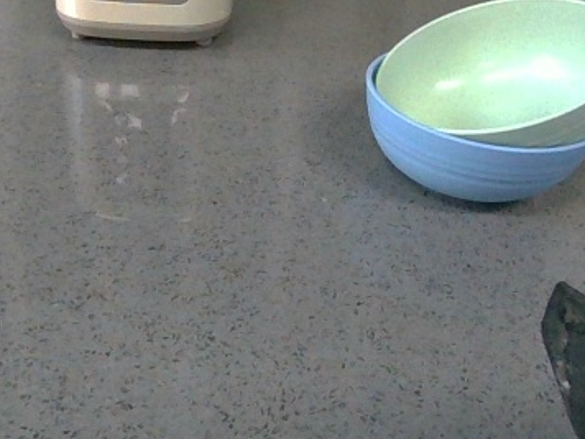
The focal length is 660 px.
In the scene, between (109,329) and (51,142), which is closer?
(109,329)

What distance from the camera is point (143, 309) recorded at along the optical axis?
301 mm

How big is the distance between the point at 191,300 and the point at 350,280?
0.264 ft

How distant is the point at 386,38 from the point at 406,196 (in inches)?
10.30

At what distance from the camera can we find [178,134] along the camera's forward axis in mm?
431

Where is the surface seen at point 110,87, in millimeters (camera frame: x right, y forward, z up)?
(-136, 474, 98)

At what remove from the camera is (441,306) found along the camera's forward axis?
329mm

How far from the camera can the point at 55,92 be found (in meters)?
0.46

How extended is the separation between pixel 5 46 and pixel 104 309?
326 millimetres

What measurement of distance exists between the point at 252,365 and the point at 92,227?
4.78 inches

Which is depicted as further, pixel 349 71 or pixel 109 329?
pixel 349 71

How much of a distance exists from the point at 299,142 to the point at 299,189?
5.6 cm

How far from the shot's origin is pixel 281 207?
37.7 centimetres

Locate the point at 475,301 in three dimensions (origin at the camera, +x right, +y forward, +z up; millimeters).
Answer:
(87, 335, -39)

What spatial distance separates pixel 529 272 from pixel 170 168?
20.8 centimetres

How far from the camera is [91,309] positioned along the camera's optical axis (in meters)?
0.30

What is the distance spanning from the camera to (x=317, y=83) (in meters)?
0.52

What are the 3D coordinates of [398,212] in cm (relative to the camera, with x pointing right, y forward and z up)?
(5.9, 38.7, 0.4)

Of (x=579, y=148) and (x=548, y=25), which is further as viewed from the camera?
(x=548, y=25)

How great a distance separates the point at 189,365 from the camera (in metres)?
0.28

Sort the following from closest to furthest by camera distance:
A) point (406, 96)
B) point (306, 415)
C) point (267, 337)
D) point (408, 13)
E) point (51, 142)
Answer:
point (306, 415) → point (267, 337) → point (51, 142) → point (406, 96) → point (408, 13)

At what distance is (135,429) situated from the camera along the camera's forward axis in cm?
25.2

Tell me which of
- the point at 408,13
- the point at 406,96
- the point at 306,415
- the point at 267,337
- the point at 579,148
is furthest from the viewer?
the point at 408,13
